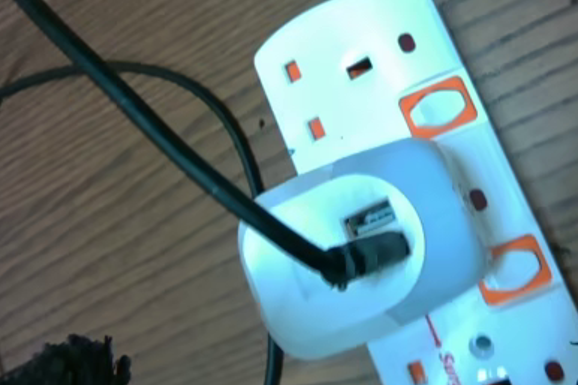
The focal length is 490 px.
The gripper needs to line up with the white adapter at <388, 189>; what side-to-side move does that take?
right 0.9 cm
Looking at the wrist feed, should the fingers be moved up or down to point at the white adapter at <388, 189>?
up
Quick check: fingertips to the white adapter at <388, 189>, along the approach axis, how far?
3.9 cm
